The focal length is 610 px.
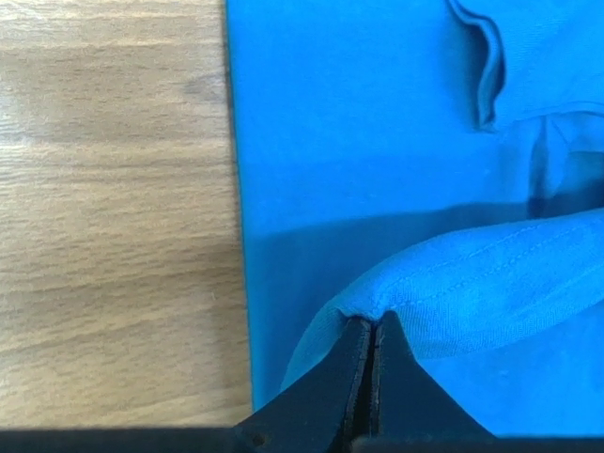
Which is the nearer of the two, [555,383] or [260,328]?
[260,328]

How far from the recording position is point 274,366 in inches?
7.96

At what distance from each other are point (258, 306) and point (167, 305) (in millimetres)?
27

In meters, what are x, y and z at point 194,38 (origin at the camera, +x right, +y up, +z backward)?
(-0.029, 0.053, -0.180)

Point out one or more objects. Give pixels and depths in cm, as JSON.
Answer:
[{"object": "cloth", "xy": [587, 254], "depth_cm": 16.3}]

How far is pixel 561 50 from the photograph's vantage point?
0.675 ft

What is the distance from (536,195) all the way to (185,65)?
128 mm

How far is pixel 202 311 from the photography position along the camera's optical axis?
0.196 meters

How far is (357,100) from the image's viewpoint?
19.3cm

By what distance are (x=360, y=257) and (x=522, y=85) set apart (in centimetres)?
8.2

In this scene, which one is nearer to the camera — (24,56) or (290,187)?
(24,56)

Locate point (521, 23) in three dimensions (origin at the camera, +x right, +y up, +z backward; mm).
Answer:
(75, 69, -200)

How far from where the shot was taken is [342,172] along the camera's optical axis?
0.643ft

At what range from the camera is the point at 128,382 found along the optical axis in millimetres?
193

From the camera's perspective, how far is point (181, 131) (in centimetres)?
18.4

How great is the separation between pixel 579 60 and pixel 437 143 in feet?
0.205

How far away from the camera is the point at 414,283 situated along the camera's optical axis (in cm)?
15.1

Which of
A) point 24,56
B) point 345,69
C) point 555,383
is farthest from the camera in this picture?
point 555,383
